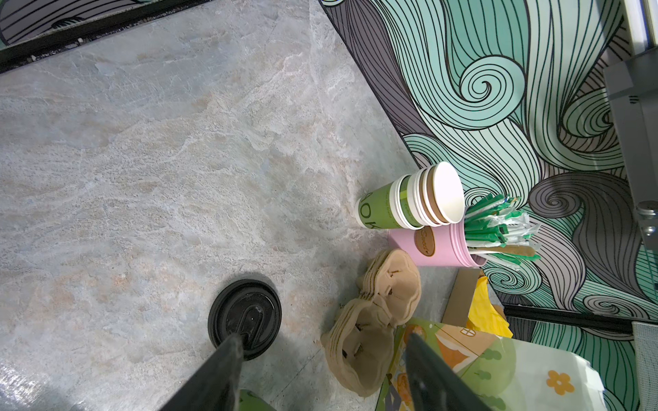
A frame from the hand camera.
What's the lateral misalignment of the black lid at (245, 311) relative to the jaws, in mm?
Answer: For the fingers to line up with the black lid at (245, 311), the hand should shift 93 millimetres to the left.
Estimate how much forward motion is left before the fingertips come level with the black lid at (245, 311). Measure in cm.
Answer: Projected onto the approach axis, the distance from the fingertips to the black lid at (245, 311) comes to 13.9 centimetres.
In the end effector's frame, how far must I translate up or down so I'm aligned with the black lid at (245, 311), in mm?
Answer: The gripper's vertical error to the black lid at (245, 311), expressed in its own frame, is 139 millimetres down.
